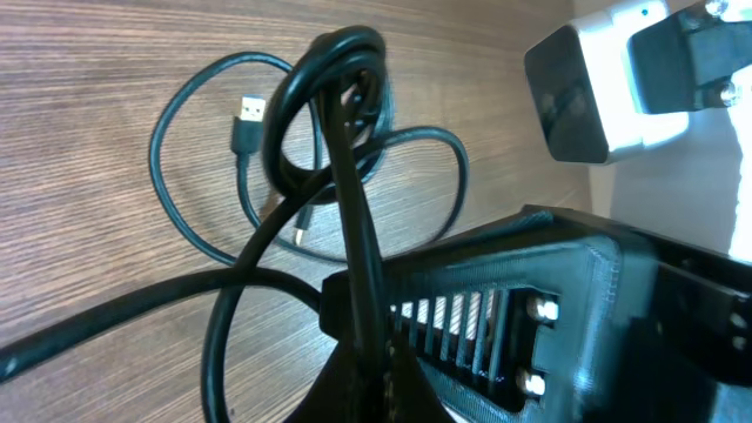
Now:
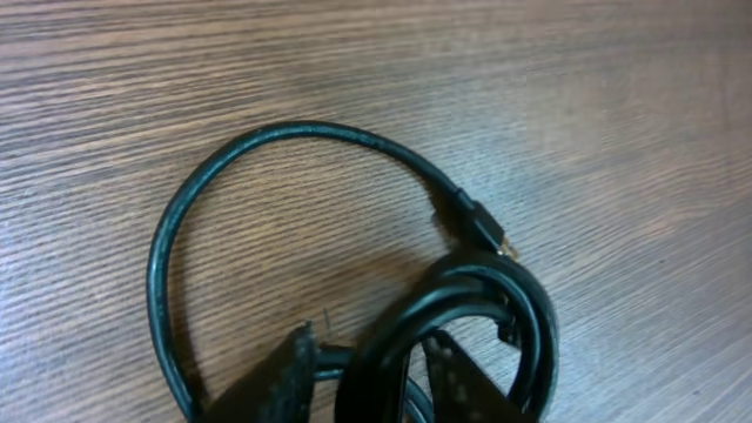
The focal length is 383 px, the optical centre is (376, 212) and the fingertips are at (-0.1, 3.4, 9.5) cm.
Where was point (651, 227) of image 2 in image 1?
[398, 178]
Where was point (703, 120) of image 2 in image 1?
[430, 120]
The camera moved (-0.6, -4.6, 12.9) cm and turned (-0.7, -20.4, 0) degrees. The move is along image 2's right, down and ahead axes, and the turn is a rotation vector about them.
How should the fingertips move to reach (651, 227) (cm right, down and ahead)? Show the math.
In image 1: (398, 178)
Lens distortion: small
With the camera's turn undone = (398, 178) rotated by (0.7, 20.4, 0) degrees = (544, 170)
Parallax in x = 544 - 651 = -107 px
Pixels from centre = 544 - 376 = 168 px
Depth = (focal length * move right - pixels from centre * move ahead) / parallax = (383 * (-0.6) - 168 * 12.9) / (-107) = (-229.8 - 2167.2) / (-107) = -2397 / (-107) = 22.4 cm
Right of the camera ~ 16.3 cm
Down from the camera ~ 0.9 cm
From the fingertips = (right, down, depth) - fingertips = (16.3, 0.9, 22.4) - (-0.1, 3.4, 9.5) = (16.4, -2.5, 12.9) cm
If I closed now, would that point be between the fingertips? no
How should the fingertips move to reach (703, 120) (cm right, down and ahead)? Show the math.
In image 1: (430, 120)
Lens distortion: small
With the camera's turn undone = (430, 120) rotated by (0.7, 20.4, 0) degrees = (584, 103)
Parallax in x = 584 - 703 = -119 px
Pixels from centre = 584 - 376 = 208 px
Depth = (focal length * move right - pixels from centre * move ahead) / parallax = (383 * (-0.6) - 208 * 12.9) / (-119) = (-229.8 - 2683.2) / (-119) = -2913 / (-119) = 24.5 cm
Right of the camera ~ 21.2 cm
Down from the camera ~ -6.0 cm
From the fingertips = (right, down, depth) - fingertips = (21.2, -6.0, 24.5) - (-0.1, 3.4, 9.5) = (21.3, -9.4, 15.0) cm
If I closed now, would that point be between the fingertips? no
